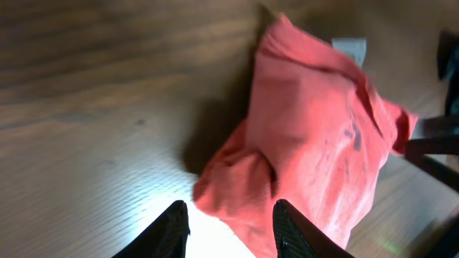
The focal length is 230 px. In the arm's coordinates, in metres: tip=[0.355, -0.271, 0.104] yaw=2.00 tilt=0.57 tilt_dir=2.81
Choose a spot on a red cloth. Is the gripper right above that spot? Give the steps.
Red cloth: at (303, 154)
Going straight down, the gripper lands at: (176, 161)
Error right in the picture ~ 0.071 m
Error up in the picture ~ 0.014 m
Picture right, in the arm's axes = (cos(yaw), sin(yaw)) = (cos(2.00), sin(2.00)) = (-0.416, 0.909)
Picture up, in the arm's axes = (-sin(yaw), cos(yaw)) = (-0.909, -0.416)
Move = error right * picture right + error up * picture up = 0.071 * (-0.416, 0.909) + 0.014 * (-0.909, -0.416) = (-0.042, 0.059) m
Target = tip + move = (0.355, -0.271) + (-0.042, 0.059) = (0.313, -0.212) m
Length of the move = sqrt((-0.042)**2 + 0.059**2) = 0.072 m
Lined up (within 0.02 m)? 0.072 >= 0.02, so no
